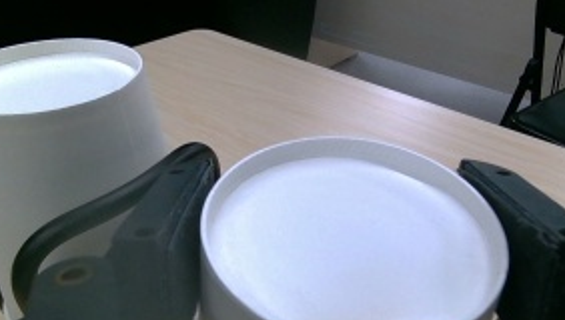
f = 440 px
Looking at this photo, what's the depth of the point at (487,33)?

1.387 m

Distance of the point seen at (353,265) from the lens?

0.075 m

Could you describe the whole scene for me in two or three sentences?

Two white, round, cup-like objects with flat, recessed tops stand on a light wood table, and the one on the right sits between the dark jaws of a gripper. Behind the table there is a dark area at the upper left, a pale wall and floor, and part of a black chair at the right edge.

The point at (161,57) nearer to the lens than the point at (321,311)? (Y/N)

N

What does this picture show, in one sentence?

It shows a close-up view of a black gripper around a white, round, cup-like object, with a similar one beside it on a wooden table.

In three-dimensional space, how far apart are the point seen at (353,265) and the point at (487,33)?

1.527 m

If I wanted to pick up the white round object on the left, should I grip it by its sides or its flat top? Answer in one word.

Sides

